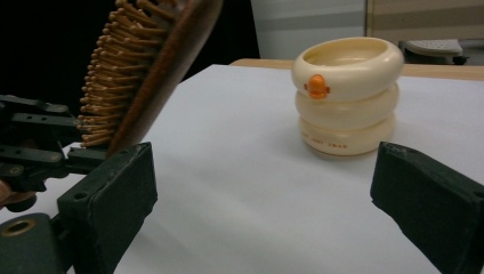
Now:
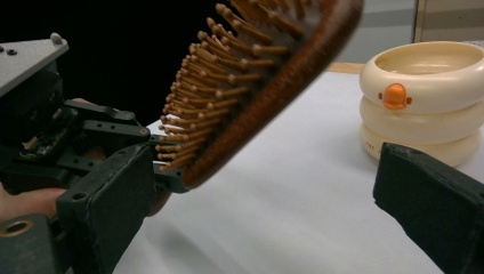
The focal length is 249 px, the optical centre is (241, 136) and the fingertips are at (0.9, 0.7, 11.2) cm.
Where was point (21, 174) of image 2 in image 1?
out of view
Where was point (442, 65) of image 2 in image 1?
[361, 58]
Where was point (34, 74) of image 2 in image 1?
out of view
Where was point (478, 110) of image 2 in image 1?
[389, 95]
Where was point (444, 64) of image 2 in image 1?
[363, 57]
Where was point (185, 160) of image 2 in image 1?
[100, 142]
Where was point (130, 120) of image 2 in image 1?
[63, 112]
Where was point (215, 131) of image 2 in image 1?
[122, 116]
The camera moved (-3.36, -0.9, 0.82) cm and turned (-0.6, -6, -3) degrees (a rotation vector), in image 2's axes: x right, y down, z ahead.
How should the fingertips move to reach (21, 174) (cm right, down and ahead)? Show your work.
Same point in image 1: out of view, so can't triangulate
Depth ≈ 14.9 cm
Right of the camera = (x − centre x) × depth / focal length = (21 − 241) × 14.9 / 249 = -13.2 cm
Down from the camera = (y − centre y) × depth / focal length = (174 − 136) × 14.9 / 249 = 2.3 cm
From the fingertips = (right, down, depth) − fingertips = (-13.2, 2.3, 14.9) − (0.9, 0.7, 11.2) = (-14.1, 1.6, 3.7) cm
Is that point where the fingertips would close? no
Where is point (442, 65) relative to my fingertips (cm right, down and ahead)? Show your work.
Same point in image 1: (361, 58)
Lens distortion: small
Corrected for the turn = (361, 58) rotated by (0.6, 6, 3) degrees = (400, 58)
Shift in x = 400 − 442 = -42 px
Pixels from centre = 400 − 241 = 159 px
Depth = (focal length × move right − pixels from centre × move ahead) / shift = (249 × (-3.36) − 159 × 0.82) / (-42) = (-836.64 − 130.38) / (-42) = -967.02 / (-42) = 23.0 cm
Right of the camera ≈ 18.8 cm
Down from the camera ≈ -6.7 cm
From the fingertips = (right, down, depth) − fingertips = (18.8, -6.7, 23.0) − (0.9, 0.7, 11.2) = (17.9, -7.4, 11.8) cm
Is that point where the fingertips would close? no
